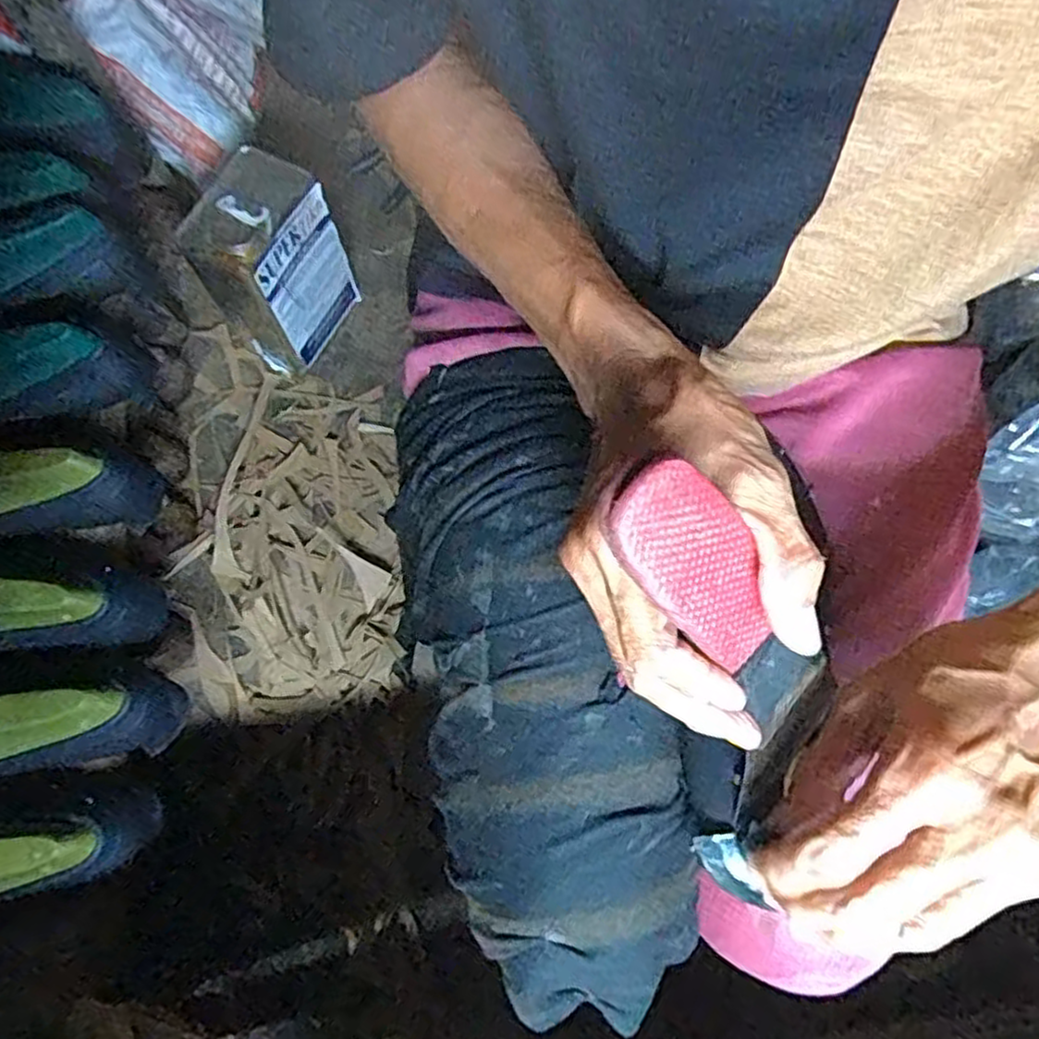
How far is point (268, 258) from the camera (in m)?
0.866
